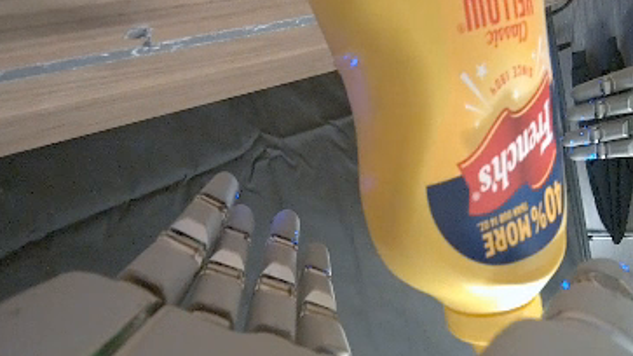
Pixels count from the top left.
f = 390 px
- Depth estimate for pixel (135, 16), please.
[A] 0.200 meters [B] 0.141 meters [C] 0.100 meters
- A
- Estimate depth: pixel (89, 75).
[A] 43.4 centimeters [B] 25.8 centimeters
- B
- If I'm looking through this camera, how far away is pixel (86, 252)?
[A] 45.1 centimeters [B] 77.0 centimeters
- A
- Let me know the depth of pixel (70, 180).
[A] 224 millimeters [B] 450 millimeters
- B
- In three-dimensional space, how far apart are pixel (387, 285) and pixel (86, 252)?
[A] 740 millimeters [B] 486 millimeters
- B
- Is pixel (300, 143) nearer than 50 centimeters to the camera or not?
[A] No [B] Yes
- A
